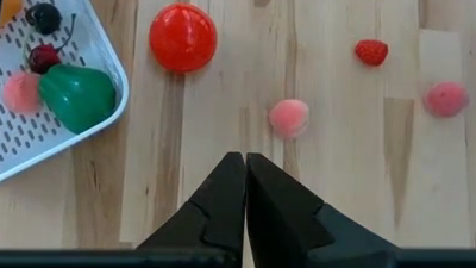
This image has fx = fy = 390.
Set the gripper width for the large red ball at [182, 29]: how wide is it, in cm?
roughly 5.2 cm
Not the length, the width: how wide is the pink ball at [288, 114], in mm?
roughly 32 mm
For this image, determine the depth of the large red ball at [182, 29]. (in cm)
roughly 29.6 cm
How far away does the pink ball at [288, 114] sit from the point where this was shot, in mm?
roughly 315 mm
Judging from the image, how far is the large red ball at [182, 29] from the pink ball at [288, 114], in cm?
roughly 10.9 cm
